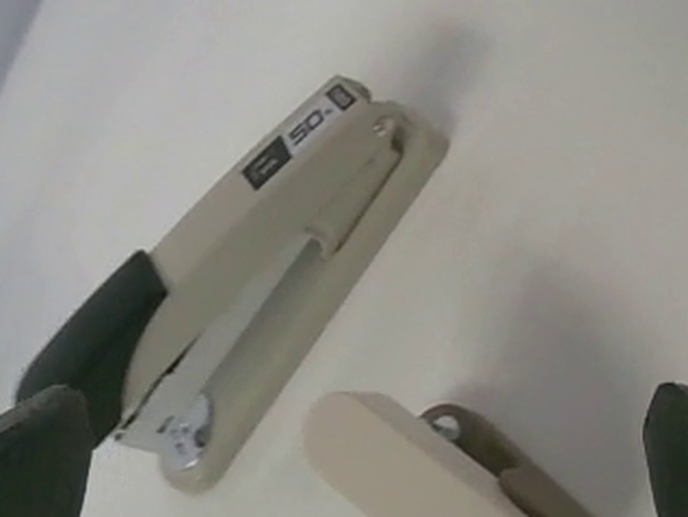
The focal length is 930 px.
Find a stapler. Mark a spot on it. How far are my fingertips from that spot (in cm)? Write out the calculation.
Where the fingertips would meet: at (366, 402), depth ≈ 14.9 cm
Stapler: at (182, 347), depth ≈ 28.0 cm
Ahead = object depth - fingertip depth = 28.0 - 14.9 = 13.1 cm
Right of the fingertips ≈ -5.7 cm
Down from the fingertips ≈ -0.1 cm
Straight-line distance = sqrt(ahead^2 + right^2 + down^2) = sqrt(13.1^2 + (-5.7)^2 + (-0.1)^2) = 14.3 cm
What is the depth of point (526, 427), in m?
0.231
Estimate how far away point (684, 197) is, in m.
0.218
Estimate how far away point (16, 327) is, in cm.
47.2
